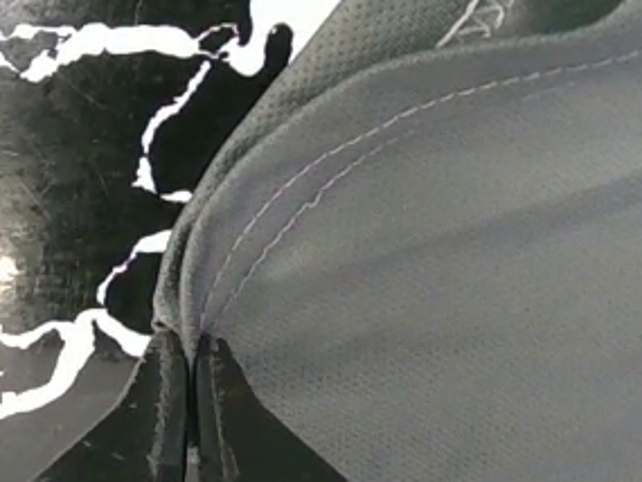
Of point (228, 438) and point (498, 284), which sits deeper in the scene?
point (498, 284)
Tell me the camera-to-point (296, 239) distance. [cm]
14.6cm
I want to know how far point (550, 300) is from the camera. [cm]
16.0cm
